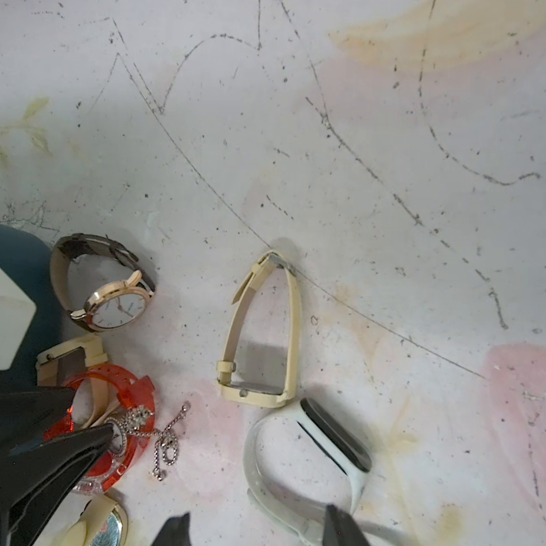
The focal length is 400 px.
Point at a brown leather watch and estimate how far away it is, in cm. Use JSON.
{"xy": [118, 302], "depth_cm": 24.0}
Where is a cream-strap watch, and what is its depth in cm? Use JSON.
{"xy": [241, 391], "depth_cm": 20.1}
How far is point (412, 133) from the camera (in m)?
0.202
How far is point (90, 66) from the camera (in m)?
0.279
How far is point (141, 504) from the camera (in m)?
0.265
